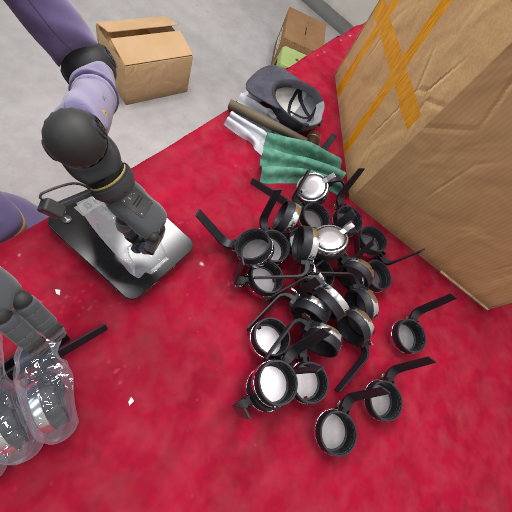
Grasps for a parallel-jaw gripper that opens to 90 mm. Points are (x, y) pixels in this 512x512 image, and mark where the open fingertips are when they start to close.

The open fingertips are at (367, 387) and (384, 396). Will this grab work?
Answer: No

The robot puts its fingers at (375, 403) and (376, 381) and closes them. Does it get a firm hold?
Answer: Yes

